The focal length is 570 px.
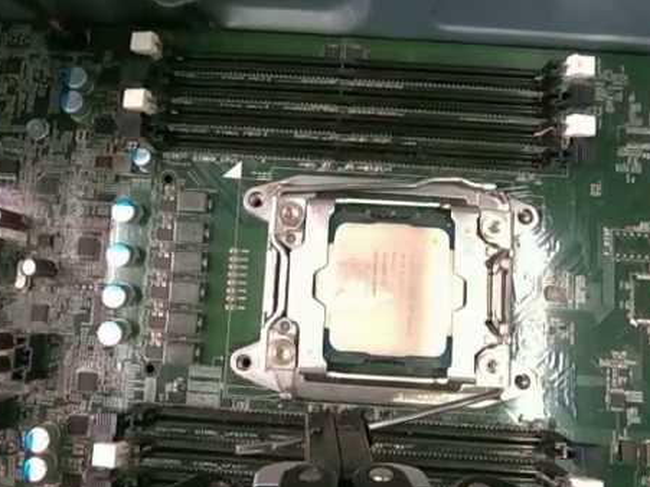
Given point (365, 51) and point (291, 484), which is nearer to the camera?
point (291, 484)

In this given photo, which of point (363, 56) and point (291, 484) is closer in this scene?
point (291, 484)

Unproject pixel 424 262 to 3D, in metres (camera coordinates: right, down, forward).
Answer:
(0.033, 0.006, 0.192)

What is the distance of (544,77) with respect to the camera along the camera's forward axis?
200 mm

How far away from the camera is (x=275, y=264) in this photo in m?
0.195

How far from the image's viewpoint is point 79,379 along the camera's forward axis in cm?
19.3

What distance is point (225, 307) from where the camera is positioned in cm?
19.7

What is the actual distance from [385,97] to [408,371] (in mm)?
94

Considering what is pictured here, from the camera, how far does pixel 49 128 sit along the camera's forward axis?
200mm

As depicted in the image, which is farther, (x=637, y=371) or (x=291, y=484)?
(x=637, y=371)

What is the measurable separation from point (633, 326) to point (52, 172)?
210 mm

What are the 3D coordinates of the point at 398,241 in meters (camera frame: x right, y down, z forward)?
(0.024, -0.001, 0.193)

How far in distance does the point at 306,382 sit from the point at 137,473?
61 mm

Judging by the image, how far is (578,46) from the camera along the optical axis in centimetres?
20.8

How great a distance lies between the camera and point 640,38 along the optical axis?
0.202 meters

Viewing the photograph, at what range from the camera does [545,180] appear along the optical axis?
20.4 centimetres

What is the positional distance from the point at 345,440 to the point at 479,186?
0.333ft

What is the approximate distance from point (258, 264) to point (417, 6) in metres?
0.102

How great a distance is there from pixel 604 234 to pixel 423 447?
0.097 meters

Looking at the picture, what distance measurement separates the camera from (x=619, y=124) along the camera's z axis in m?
0.207

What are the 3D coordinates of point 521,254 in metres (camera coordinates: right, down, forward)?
(0.068, 0.004, 0.202)
